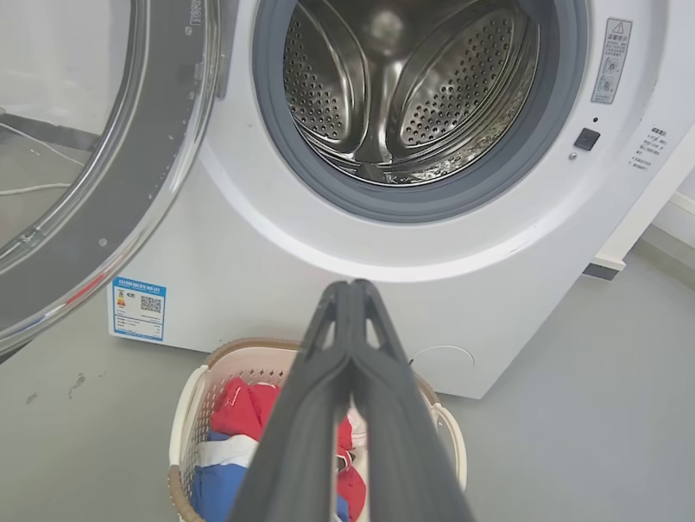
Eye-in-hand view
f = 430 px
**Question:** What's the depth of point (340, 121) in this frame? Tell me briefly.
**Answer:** Roughly 83.6 centimeters from the viewpoint.

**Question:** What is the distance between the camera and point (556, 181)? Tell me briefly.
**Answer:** Roughly 50.0 centimeters.

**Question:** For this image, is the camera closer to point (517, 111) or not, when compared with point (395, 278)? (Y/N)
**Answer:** Y

